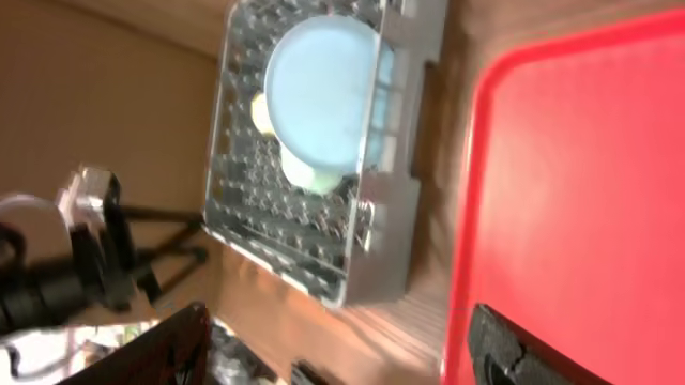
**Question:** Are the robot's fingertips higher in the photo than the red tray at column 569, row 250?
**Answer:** Nope.

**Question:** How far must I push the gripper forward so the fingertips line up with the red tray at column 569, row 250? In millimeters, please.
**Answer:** Roughly 195 millimeters.

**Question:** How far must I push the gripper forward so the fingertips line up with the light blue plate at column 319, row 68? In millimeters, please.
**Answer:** Roughly 371 millimeters.

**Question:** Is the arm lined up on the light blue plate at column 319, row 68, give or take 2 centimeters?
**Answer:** nope

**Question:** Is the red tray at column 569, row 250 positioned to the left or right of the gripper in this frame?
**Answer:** My answer: right.

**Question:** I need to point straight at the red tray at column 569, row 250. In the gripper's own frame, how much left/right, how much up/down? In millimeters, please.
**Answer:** Shift 210 millimeters right and 110 millimeters down.

